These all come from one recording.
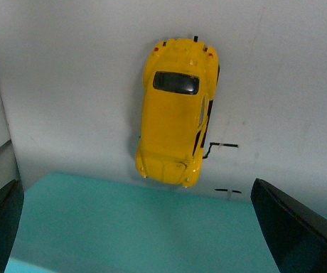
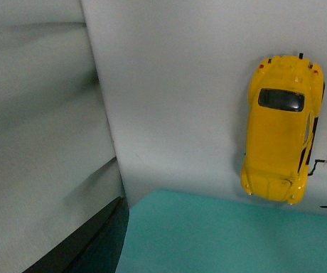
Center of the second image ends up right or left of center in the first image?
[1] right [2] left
2
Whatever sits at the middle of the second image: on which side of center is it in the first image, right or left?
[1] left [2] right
1
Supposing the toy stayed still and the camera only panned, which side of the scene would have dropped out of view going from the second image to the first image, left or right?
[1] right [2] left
2
